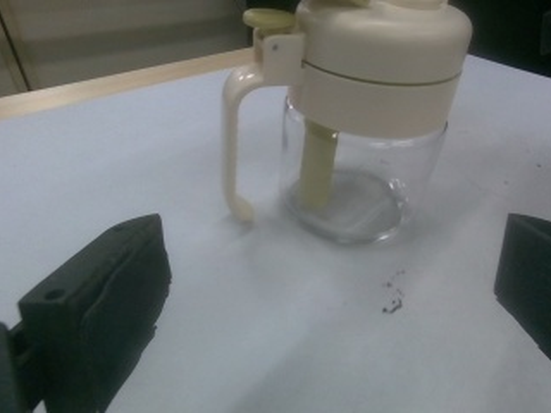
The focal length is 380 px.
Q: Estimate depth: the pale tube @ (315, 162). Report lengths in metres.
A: approx. 0.181m
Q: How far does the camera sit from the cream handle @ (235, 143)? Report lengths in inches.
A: approx. 7.3in
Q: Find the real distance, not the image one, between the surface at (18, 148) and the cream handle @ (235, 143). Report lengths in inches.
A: approx. 7.1in
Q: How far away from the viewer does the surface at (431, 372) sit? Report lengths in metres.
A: approx. 0.153m
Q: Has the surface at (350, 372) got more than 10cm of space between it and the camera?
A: yes
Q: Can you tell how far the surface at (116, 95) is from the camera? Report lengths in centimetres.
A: approx. 34.1cm
